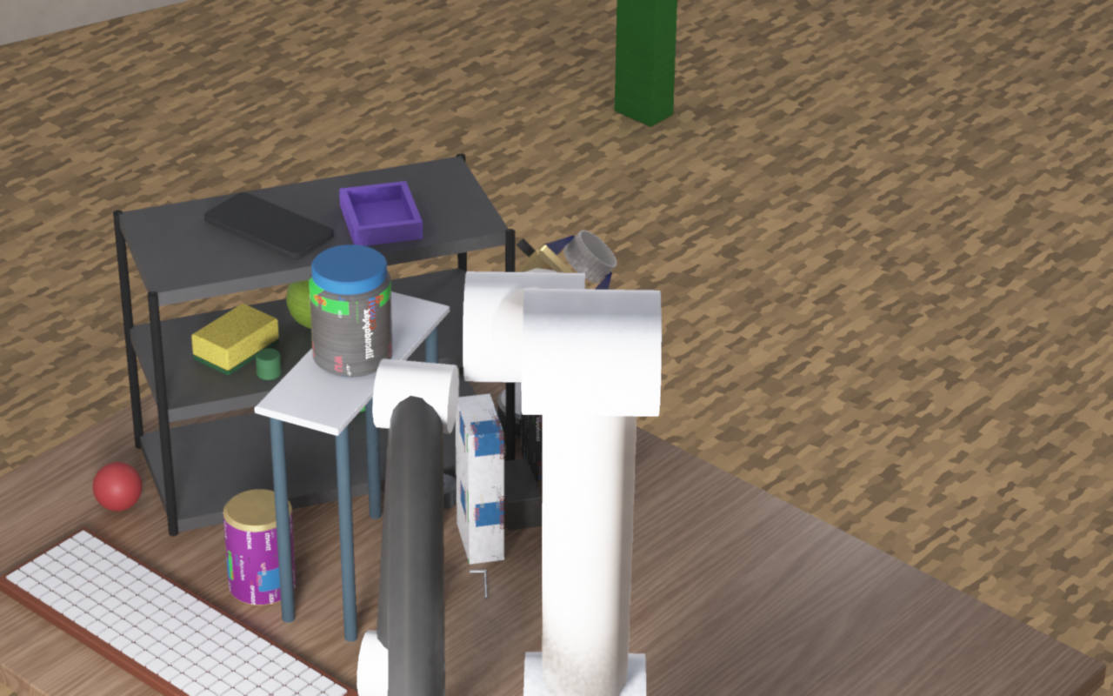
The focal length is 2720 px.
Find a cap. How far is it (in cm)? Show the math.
Pixel: (589, 257)
Edges: (572, 239), (607, 273)
Span in pixels = sqrt((607 - 572)**2 + (273 - 239)**2) = 49 px
True span ~ 5.1 cm
Depth = focal length * true span / span in pixels = 2720 * 5.1 / 49 = 283.1 cm
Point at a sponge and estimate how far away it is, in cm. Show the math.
Pixel: (235, 338)
Edges: (199, 361), (272, 316)
Span in pixels = sqrt((272 - 199)**2 + (361 - 316)**2) = 86 px
True span ~ 9.7 cm
Depth = focal length * true span / span in pixels = 2720 * 9.7 / 86 = 306.8 cm
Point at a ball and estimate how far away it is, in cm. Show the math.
Pixel: (117, 486)
Edges: (100, 469), (134, 503)
Span in pixels = sqrt((134 - 100)**2 + (503 - 469)**2) = 48 px
True span ~ 5.4 cm
Depth = focal length * true span / span in pixels = 2720 * 5.4 / 48 = 306.0 cm
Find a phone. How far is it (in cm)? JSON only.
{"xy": [269, 225], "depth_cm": 301.1}
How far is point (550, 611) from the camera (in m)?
2.48
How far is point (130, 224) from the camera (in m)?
3.03
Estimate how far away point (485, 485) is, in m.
2.99
